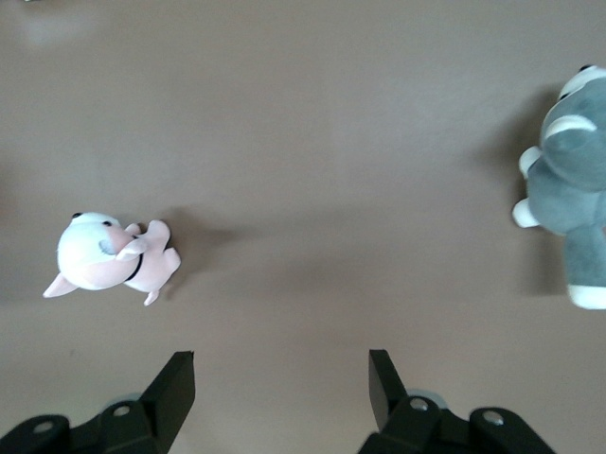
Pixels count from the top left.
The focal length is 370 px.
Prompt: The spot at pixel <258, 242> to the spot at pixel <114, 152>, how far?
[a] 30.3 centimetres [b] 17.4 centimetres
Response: a

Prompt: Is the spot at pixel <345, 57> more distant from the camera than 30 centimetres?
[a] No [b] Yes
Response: b

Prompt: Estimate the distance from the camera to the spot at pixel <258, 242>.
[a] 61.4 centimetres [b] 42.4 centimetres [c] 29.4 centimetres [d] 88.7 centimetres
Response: a

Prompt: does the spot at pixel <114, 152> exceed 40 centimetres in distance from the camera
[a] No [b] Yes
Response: b

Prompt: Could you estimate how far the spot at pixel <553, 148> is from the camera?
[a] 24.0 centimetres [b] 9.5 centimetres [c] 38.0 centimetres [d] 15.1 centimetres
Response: c

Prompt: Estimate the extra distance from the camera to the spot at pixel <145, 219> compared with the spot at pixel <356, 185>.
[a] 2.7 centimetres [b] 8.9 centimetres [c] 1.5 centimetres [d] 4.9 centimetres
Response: b

